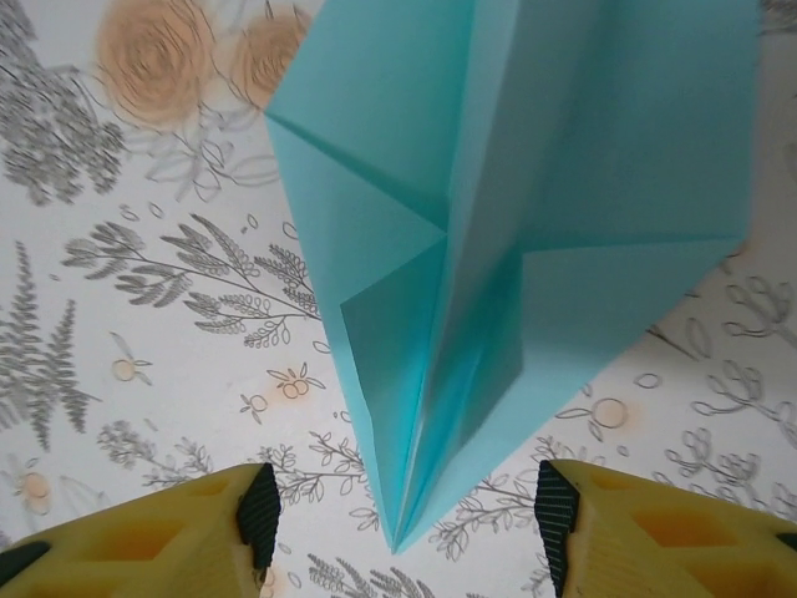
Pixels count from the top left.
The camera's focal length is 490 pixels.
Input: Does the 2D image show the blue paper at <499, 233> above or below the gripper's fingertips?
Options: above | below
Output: above
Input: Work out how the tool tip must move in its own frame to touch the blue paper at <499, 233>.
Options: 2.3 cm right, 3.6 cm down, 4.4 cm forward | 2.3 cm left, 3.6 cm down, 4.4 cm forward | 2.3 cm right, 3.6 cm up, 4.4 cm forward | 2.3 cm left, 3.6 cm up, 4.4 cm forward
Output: 2.3 cm right, 3.6 cm up, 4.4 cm forward
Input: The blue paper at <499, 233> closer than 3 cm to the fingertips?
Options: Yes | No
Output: No
